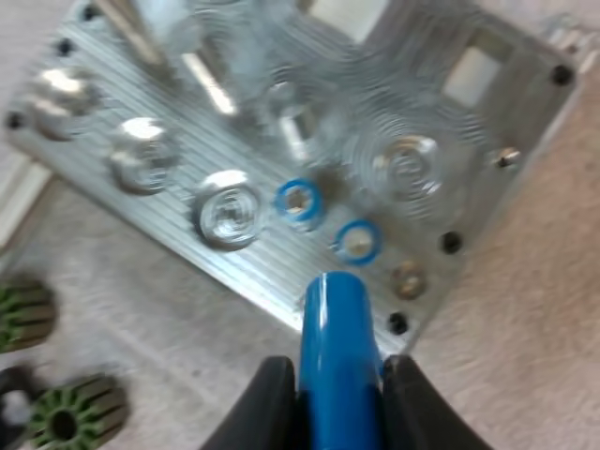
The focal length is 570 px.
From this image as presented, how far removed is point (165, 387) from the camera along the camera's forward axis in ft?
1.104

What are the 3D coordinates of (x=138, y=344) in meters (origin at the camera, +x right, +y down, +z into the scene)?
(-0.100, 0.066, 0.339)

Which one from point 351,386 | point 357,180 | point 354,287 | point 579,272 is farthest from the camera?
point 579,272

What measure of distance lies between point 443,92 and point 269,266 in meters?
0.122

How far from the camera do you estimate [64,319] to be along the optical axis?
34.3cm

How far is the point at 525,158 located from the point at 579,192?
0.236 ft

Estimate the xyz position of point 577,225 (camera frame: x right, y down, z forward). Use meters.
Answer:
(0.153, -0.005, 0.327)

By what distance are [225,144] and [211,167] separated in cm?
1.3

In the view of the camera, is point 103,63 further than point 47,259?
No

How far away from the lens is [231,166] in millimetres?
287

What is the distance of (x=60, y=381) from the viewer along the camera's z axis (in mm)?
341

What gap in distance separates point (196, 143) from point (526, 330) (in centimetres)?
21.0

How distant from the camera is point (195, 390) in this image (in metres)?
0.335

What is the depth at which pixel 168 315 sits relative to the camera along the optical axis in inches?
13.37

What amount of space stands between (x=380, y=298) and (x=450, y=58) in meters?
0.123

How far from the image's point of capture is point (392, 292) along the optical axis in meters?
0.277

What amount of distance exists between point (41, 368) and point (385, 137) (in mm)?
242

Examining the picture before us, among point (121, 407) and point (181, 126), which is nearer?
point (181, 126)

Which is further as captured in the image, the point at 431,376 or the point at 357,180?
the point at 431,376

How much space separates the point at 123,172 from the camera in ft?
0.957

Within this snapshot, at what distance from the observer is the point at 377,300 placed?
0.277 meters

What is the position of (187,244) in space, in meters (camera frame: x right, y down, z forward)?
(-0.060, 0.005, 0.287)

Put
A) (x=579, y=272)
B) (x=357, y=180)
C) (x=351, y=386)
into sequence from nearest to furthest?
1. (x=351, y=386)
2. (x=357, y=180)
3. (x=579, y=272)
